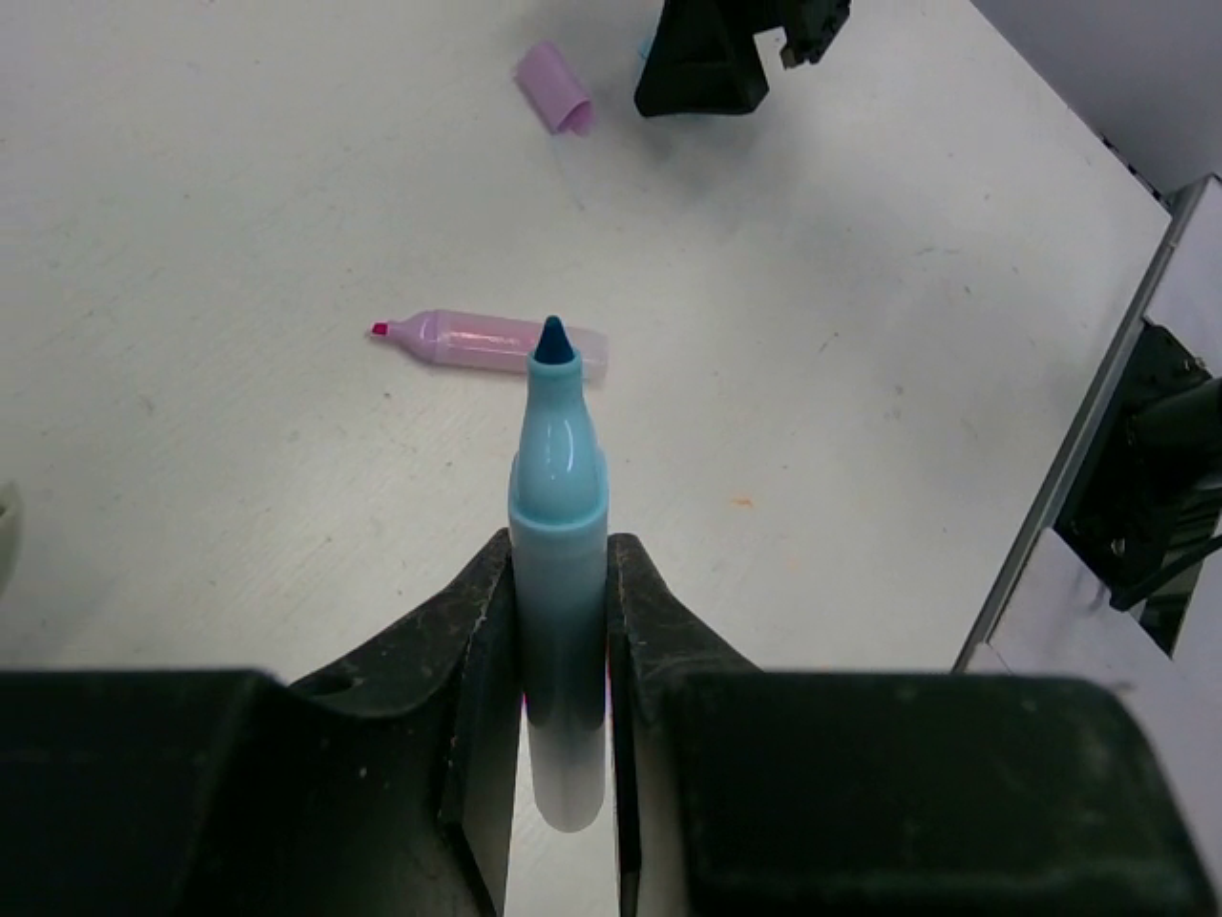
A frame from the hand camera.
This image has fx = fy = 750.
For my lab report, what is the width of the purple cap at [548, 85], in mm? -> 25
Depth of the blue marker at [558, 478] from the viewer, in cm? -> 9.9
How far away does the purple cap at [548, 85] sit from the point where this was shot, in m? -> 0.372
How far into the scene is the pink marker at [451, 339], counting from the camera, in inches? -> 12.5
